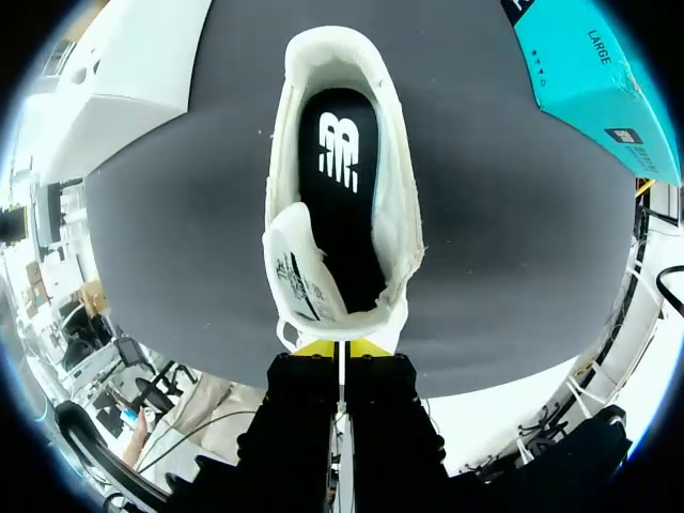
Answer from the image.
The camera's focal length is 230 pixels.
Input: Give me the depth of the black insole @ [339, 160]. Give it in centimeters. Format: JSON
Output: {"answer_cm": 15.8}
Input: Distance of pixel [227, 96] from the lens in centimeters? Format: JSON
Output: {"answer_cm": 17.6}
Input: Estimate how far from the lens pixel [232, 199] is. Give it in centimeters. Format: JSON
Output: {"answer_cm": 21.0}
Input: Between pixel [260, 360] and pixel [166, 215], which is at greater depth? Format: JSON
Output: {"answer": "pixel [260, 360]"}
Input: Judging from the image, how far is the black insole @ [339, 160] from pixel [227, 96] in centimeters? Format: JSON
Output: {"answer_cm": 15.8}
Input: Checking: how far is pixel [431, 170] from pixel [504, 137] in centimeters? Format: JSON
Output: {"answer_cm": 9.7}
